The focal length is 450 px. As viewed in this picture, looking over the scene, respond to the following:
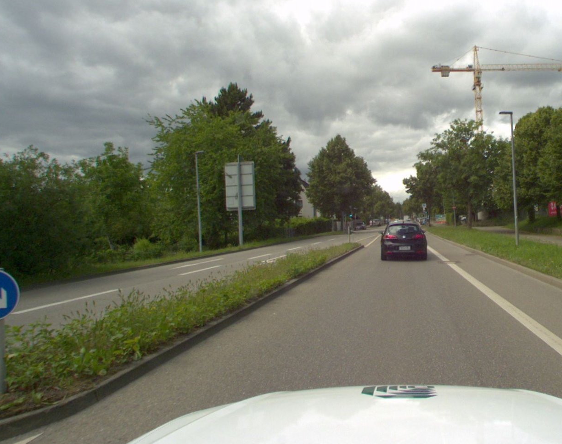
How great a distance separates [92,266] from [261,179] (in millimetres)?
19860

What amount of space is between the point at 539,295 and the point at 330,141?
5457cm

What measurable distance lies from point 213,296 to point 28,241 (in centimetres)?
1036

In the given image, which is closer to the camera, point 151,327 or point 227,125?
point 151,327

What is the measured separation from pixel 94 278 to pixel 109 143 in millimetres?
42405

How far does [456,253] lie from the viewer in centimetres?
1811

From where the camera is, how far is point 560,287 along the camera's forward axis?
8.35 metres

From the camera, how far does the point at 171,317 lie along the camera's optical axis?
6.68 m

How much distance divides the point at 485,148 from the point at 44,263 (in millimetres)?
35563

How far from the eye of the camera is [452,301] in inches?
304

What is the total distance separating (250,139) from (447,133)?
19247mm

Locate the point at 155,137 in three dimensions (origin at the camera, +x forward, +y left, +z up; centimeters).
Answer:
(3762, 899, 645)

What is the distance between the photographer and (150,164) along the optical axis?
4108 centimetres

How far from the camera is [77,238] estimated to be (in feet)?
56.6

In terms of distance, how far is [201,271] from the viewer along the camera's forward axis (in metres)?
17.0

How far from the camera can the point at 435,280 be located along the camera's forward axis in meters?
10.3

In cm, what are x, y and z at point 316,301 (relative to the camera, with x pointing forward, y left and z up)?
(852, -72, -149)

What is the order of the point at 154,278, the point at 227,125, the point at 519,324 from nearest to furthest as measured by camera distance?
the point at 519,324 < the point at 154,278 < the point at 227,125

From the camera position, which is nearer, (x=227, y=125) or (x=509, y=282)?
(x=509, y=282)

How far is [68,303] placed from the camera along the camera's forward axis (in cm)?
1114

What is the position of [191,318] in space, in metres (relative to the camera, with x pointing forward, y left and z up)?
(6.25, 1.07, -1.23)

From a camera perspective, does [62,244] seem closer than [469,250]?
Yes

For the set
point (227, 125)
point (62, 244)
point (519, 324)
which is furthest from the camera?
point (227, 125)
